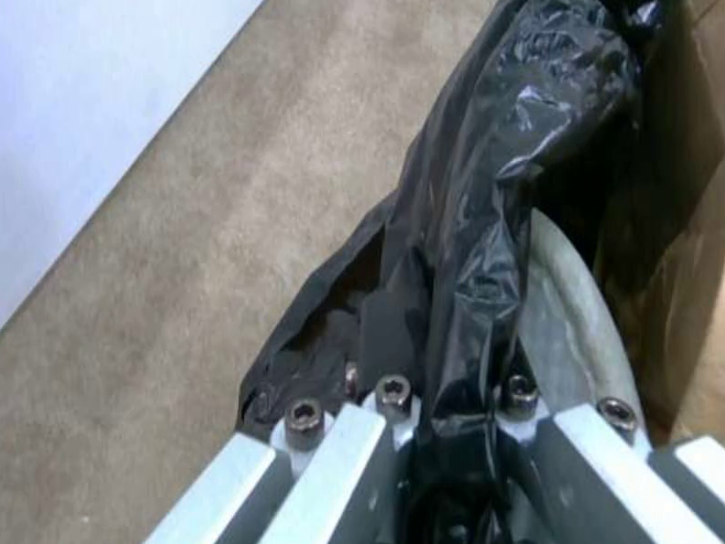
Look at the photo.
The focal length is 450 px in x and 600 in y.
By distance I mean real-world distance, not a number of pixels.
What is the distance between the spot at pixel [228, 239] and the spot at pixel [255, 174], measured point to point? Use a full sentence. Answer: The spot at pixel [228, 239] and the spot at pixel [255, 174] sit about 100 millimetres from each other.
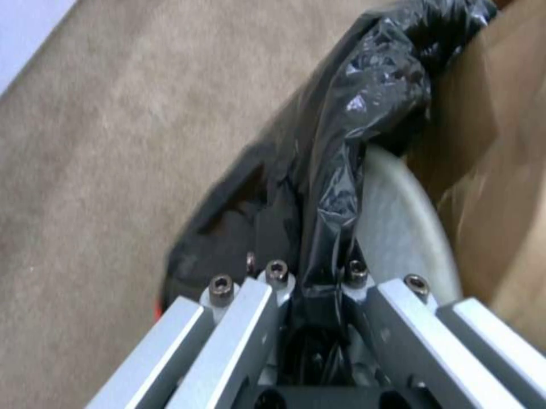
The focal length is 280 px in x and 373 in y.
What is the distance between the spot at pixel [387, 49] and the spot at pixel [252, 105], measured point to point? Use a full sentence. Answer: The spot at pixel [387, 49] and the spot at pixel [252, 105] sit about 603 millimetres from each other.
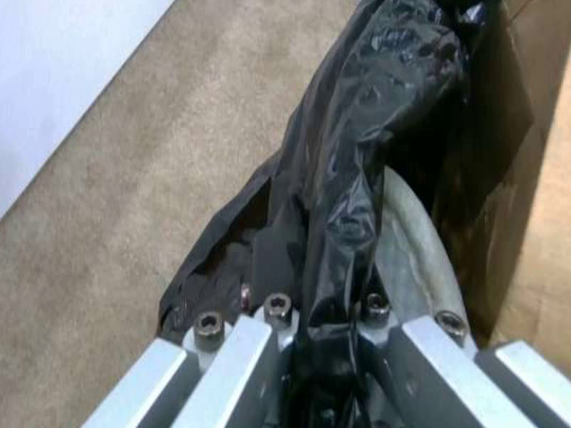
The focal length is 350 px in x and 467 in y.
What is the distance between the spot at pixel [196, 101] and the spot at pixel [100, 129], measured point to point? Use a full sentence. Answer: The spot at pixel [196, 101] and the spot at pixel [100, 129] sit about 195 millimetres from each other.
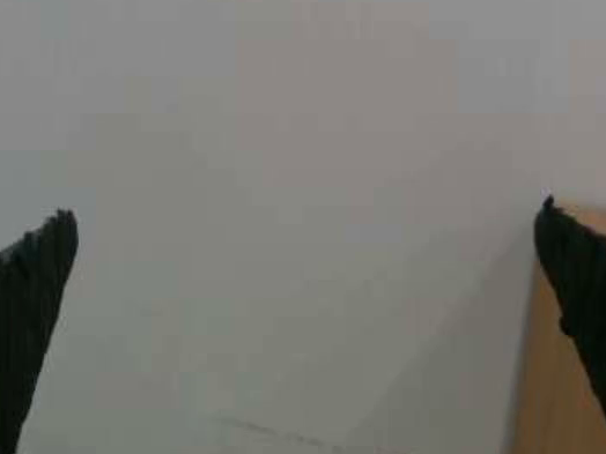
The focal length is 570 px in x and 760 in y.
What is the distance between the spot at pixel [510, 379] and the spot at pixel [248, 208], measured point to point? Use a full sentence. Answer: The spot at pixel [510, 379] and the spot at pixel [248, 208] sit about 313 millimetres from each other.
